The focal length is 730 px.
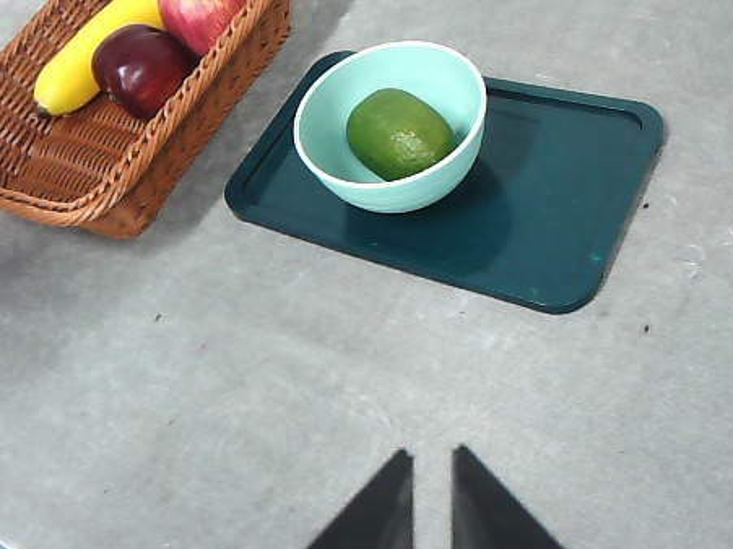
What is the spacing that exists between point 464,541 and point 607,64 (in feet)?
1.545

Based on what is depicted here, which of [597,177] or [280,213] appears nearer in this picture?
[597,177]

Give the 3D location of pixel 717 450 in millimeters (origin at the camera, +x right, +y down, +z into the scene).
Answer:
(170, 86, 342)

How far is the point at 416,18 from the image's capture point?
23.09 inches

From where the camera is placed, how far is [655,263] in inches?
16.08

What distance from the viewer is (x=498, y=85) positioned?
512 mm

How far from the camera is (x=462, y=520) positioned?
100 mm

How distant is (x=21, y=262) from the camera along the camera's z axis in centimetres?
54.5

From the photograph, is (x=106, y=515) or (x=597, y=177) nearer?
(x=106, y=515)

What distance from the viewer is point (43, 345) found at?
497mm

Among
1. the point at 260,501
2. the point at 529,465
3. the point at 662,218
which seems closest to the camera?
the point at 529,465

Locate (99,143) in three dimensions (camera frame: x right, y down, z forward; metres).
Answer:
(-0.201, -0.099, 0.581)

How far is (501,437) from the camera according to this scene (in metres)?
0.377

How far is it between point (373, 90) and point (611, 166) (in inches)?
6.45

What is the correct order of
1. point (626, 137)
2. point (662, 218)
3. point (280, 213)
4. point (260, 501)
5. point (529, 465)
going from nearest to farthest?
point (529, 465) < point (260, 501) < point (662, 218) < point (626, 137) < point (280, 213)

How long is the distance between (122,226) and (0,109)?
159 mm

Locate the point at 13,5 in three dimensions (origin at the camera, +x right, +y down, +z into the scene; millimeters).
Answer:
(-340, -261, 753)

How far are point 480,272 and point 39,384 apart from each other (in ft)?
0.932

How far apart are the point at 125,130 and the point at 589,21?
35.6cm

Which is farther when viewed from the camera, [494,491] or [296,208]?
[296,208]

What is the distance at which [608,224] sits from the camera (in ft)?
1.387

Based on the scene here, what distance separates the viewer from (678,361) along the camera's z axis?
37.3cm

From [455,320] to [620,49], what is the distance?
240 millimetres
